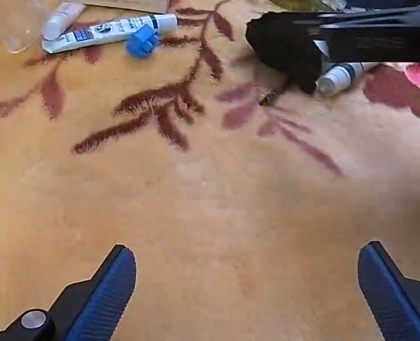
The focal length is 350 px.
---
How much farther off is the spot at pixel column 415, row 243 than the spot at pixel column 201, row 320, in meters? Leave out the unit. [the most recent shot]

0.044

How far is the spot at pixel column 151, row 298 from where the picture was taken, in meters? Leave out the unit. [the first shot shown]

0.145

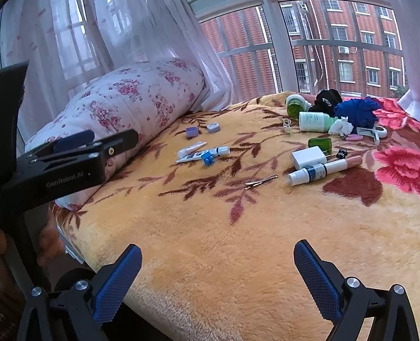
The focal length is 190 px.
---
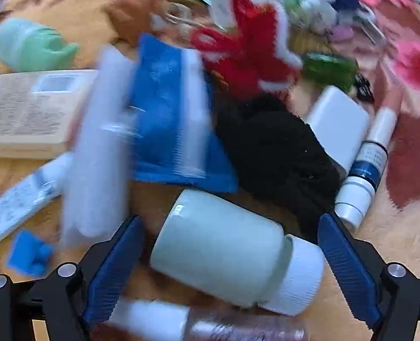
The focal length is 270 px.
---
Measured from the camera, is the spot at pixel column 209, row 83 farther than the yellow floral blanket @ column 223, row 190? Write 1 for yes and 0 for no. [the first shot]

1

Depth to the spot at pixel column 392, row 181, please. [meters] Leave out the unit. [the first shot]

0.225

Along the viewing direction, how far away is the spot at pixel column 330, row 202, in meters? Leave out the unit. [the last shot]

0.127

